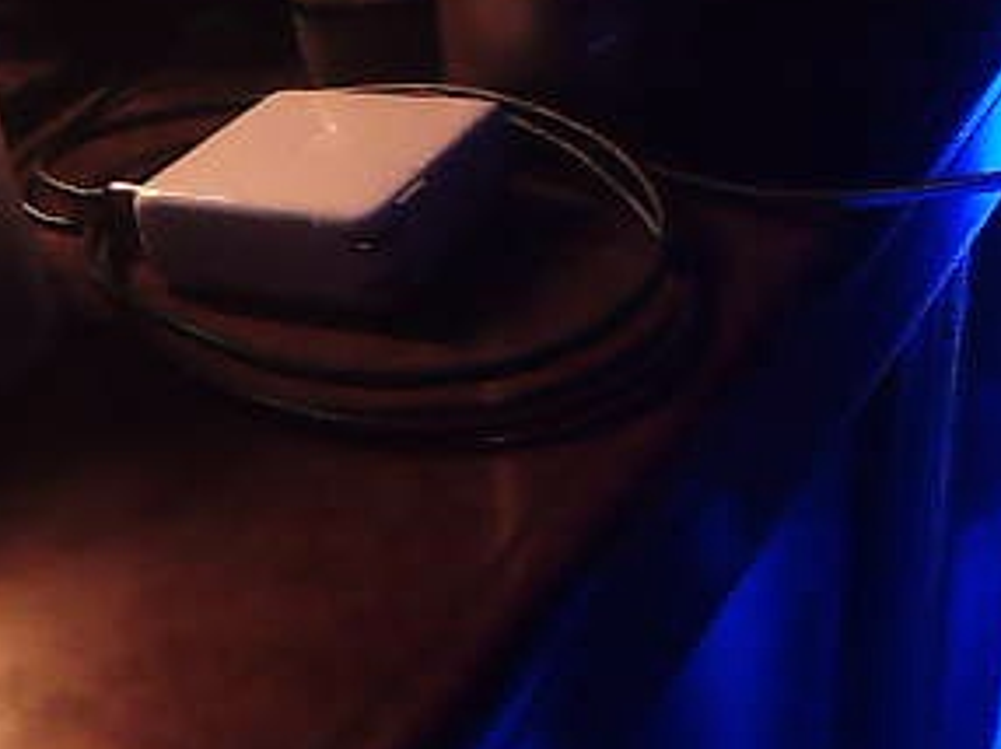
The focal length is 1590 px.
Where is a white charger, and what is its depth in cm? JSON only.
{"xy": [330, 197], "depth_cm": 40.6}
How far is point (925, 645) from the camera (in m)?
0.894
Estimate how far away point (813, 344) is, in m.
0.392
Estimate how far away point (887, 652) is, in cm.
86.6
